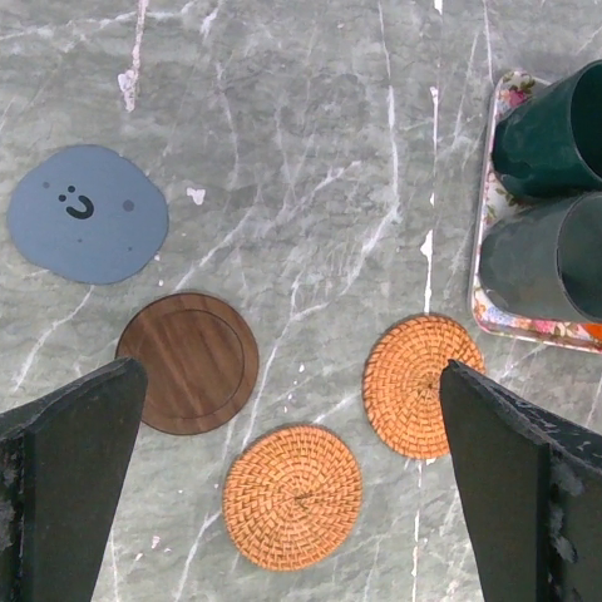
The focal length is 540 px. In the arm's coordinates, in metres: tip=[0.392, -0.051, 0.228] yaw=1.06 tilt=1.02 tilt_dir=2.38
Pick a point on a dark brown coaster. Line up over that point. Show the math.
Dark brown coaster: pixel (188, 335)
Spot straight below the gripper: (176, 355)
Error right in the image ≈ 0.007 m
Error up in the image ≈ 0.013 m
Image right, in the arm's axes = (cos(yaw), sin(yaw)) = (cos(1.06), sin(1.06)) = (0.489, 0.872)
Image up, in the arm's axes = (-sin(yaw), cos(yaw)) = (-0.872, 0.489)
Move = error right * image right + error up * image up = 0.007 * (0.489, 0.872) + 0.013 * (-0.872, 0.489) = (-0.008, 0.012) m
New position = tip + move = (0.392, -0.051) + (-0.008, 0.012) = (0.384, -0.039) m
Distance to move = sqrt((-0.008)^2 + 0.012^2) = 0.014 m
Lined up already (within 0.02 m)? 0.014 < 0.02, so yes
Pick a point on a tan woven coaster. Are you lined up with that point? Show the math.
Tan woven coaster: pixel (291, 488)
Spot straight below the gripper: (176, 355)
Error right in the image ≈ 0.081 m
Error up in the image ≈ -0.089 m
Image right, in the arm's axes = (cos(yaw), sin(yaw)) = (cos(1.06), sin(1.06)) = (0.489, 0.872)
Image up, in the arm's axes = (-sin(yaw), cos(yaw)) = (-0.872, 0.489)
Move = error right * image right + error up * image up = 0.081 * (0.489, 0.872) + (-0.089) * (-0.872, 0.489) = (0.117, 0.027) m
New position = tip + move = (0.392, -0.051) + (0.117, 0.027) = (0.509, -0.024) m
Distance to move = sqrt(0.117^2 + 0.027^2) = 0.120 m
Lined up (within 0.02 m)? 0.120 >= 0.02, so no
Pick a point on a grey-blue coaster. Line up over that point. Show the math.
Grey-blue coaster: pixel (88, 207)
Spot straight below the gripper: (176, 355)
Error right in the image ≈ -0.056 m
Error up in the image ≈ 0.089 m
Image right, in the arm's axes = (cos(yaw), sin(yaw)) = (cos(1.06), sin(1.06)) = (0.489, 0.872)
Image up, in the arm's axes = (-sin(yaw), cos(yaw)) = (-0.872, 0.489)
Move = error right * image right + error up * image up = -0.056 * (0.489, 0.872) + 0.089 * (-0.872, 0.489) = (-0.105, -0.005) m
New position = tip + move = (0.392, -0.051) + (-0.105, -0.005) = (0.287, -0.056) m
Distance to move = sqrt((-0.105)^2 + (-0.005)^2) = 0.105 m
Lined up already (within 0.02 m)? 0.105 >= 0.02, so no
